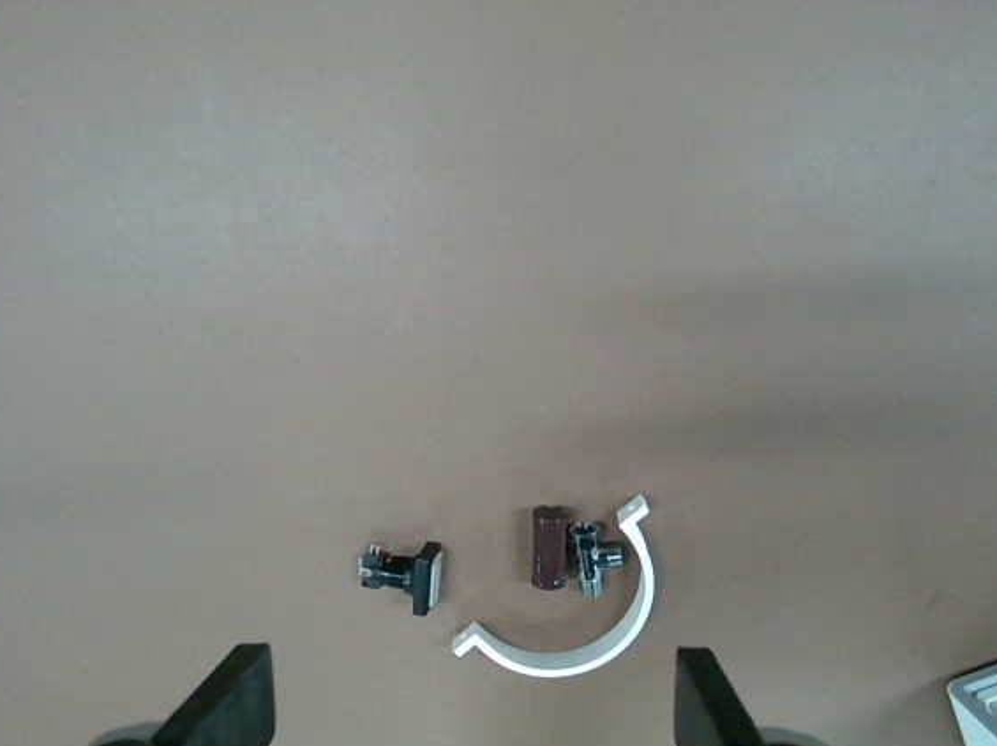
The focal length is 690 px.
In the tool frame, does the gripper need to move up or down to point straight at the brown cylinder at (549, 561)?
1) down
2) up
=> 1
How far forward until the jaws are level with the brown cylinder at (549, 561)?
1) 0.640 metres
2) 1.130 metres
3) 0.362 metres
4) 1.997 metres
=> 3
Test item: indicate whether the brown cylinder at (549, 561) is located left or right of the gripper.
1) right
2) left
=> 1
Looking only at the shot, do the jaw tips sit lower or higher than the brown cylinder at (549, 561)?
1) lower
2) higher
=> 1
